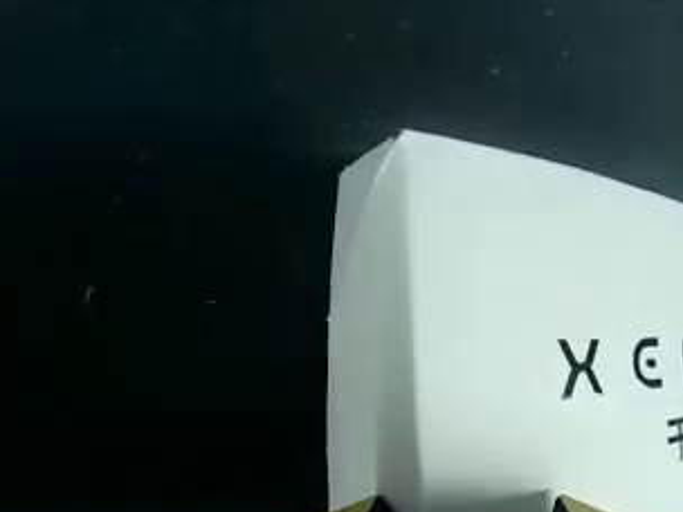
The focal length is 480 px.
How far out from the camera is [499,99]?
16.6 cm

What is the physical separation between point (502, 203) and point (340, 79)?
70 millimetres

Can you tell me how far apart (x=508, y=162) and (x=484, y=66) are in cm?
6.0

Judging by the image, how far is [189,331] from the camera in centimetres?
13.7

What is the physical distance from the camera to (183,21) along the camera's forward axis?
0.451 feet

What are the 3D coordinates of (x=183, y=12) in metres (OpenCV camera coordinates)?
(-0.057, -0.081, 0.138)

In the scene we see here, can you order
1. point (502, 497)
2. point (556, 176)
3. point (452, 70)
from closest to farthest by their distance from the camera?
point (502, 497)
point (556, 176)
point (452, 70)

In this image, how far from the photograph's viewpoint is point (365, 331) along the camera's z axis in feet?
0.401

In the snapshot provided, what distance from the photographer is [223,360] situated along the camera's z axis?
13.9cm

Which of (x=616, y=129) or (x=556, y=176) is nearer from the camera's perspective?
(x=556, y=176)

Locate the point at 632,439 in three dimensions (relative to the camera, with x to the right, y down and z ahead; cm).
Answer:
(8.5, 5.3, 11.3)

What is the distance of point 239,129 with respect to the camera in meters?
0.142

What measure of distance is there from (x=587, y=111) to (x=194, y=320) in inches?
6.74

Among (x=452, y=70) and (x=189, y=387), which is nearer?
(x=189, y=387)

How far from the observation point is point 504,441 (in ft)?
0.338

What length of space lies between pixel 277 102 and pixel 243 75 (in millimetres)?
15

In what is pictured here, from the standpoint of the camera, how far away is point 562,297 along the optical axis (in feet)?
0.385

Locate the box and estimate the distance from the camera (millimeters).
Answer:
[495, 279], 113 millimeters
